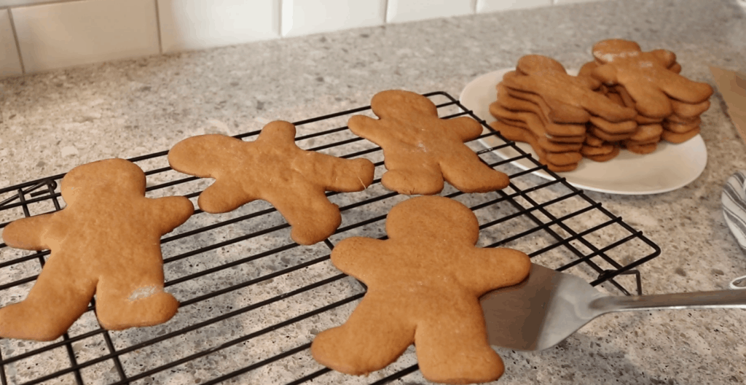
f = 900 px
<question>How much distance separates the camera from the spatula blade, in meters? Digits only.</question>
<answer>0.443</answer>
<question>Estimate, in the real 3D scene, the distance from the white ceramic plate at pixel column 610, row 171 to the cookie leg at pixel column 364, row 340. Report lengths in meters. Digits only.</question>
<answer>0.296</answer>
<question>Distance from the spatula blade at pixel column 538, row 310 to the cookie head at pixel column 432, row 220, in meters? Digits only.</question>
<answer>0.072</answer>
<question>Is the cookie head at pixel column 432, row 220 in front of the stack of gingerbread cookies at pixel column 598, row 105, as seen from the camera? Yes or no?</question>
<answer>Yes.</answer>
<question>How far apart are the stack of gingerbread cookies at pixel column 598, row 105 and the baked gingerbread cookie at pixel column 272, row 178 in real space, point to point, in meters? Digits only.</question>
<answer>0.250</answer>
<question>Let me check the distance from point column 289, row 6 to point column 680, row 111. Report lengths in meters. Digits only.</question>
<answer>0.310</answer>
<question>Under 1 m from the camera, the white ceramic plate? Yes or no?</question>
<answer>Yes.</answer>
